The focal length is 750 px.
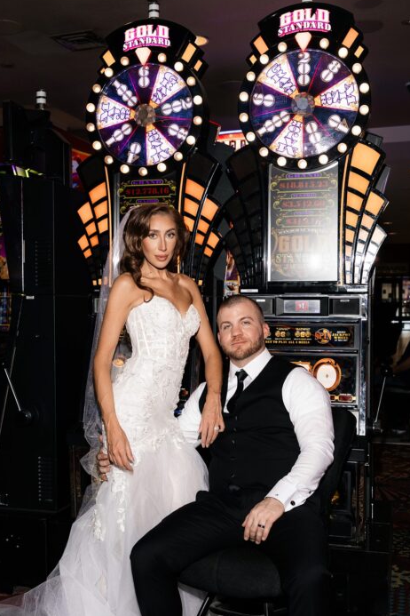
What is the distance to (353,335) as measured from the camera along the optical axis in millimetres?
2943

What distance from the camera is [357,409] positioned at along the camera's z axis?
290 cm

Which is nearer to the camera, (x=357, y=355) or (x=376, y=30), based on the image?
(x=357, y=355)

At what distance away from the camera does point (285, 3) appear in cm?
534

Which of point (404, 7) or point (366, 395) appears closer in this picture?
point (366, 395)

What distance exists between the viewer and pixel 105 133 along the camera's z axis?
10.6ft

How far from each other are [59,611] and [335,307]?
4.98ft

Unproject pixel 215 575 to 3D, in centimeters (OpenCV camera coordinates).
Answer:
(3, 74, 204)

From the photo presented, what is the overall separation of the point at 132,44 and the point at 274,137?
0.72 metres

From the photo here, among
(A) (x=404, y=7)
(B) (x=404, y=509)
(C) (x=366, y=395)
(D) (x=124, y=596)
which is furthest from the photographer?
(A) (x=404, y=7)

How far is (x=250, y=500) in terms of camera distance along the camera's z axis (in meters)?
2.25

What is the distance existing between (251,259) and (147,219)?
85cm

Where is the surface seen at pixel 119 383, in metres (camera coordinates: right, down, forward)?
(-0.29, 0.25, 2.50)

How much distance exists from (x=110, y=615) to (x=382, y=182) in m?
1.99

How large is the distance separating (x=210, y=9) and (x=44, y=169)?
101 inches

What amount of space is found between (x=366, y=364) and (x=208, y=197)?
0.99 meters

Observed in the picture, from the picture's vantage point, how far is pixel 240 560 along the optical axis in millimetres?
2064

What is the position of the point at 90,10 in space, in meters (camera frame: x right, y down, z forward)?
(-0.79, -2.05, 5.34)

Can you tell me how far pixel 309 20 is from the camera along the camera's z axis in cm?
306

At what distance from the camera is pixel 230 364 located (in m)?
2.49

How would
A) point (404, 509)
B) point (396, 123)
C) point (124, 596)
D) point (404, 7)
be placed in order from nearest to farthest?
point (124, 596)
point (404, 509)
point (404, 7)
point (396, 123)

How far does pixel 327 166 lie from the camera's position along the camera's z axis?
10.0ft
